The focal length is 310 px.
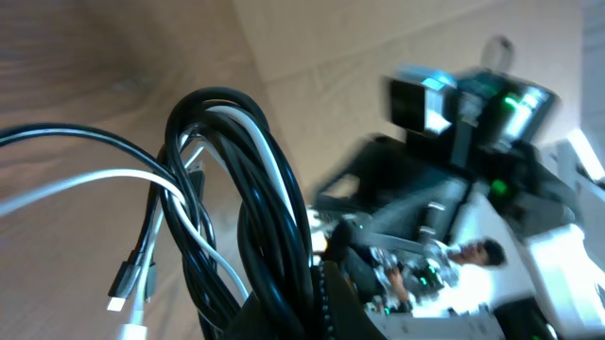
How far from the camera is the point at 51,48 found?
0.950 ft

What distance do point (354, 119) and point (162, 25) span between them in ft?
1.82

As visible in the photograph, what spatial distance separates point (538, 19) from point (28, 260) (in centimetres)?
98.7

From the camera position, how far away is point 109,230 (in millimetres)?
300

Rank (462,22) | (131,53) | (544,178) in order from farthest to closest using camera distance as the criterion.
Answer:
1. (462,22)
2. (131,53)
3. (544,178)

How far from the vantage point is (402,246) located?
21.1 centimetres

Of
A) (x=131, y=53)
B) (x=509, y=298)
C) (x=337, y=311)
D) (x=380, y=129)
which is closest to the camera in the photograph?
(x=337, y=311)

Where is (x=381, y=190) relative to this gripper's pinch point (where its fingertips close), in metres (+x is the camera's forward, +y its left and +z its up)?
(0.163, -0.065, 0.017)

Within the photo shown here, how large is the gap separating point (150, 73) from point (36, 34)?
0.14m

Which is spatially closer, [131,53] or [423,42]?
[131,53]

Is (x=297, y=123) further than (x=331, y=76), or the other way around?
(x=297, y=123)

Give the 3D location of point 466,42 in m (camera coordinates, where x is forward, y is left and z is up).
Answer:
(0.752, -0.399, 0.317)

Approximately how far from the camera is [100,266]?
0.28m

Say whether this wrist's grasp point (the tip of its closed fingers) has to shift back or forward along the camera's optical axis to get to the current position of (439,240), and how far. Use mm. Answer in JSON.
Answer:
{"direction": "forward", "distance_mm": 131}

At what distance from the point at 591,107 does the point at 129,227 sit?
346.0 centimetres

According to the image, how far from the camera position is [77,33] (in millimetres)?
320

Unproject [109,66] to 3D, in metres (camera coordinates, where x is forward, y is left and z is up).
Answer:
(0.350, 0.225, 0.120)

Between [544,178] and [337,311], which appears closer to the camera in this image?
[337,311]

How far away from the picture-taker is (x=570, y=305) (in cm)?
34.5

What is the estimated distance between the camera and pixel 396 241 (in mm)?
208

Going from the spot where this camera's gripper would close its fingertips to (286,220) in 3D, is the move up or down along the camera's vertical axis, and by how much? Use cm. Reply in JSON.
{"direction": "up", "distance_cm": 2.1}

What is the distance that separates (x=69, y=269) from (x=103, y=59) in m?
0.23

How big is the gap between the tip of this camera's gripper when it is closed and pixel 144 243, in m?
0.09

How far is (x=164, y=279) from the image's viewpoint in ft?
1.16

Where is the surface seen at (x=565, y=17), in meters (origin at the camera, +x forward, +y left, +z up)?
(0.699, -0.600, 0.352)

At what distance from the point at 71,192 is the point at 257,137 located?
10.88 inches

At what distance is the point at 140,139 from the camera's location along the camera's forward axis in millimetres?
371
